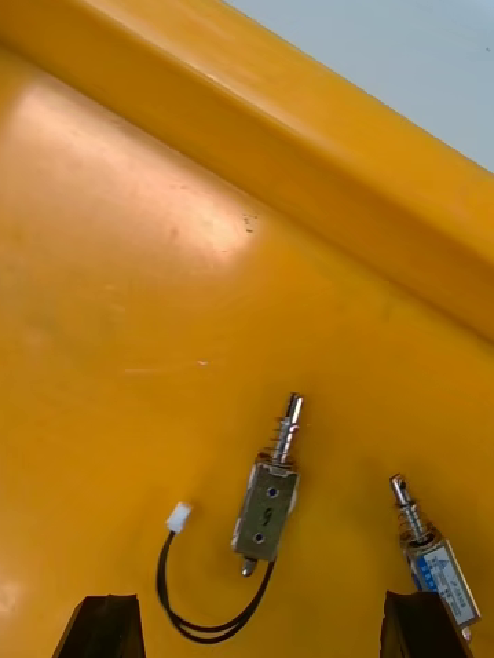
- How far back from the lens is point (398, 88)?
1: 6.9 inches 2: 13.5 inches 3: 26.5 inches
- 1
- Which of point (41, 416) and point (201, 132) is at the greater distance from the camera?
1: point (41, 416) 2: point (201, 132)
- 1
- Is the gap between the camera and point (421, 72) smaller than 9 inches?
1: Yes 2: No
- 1
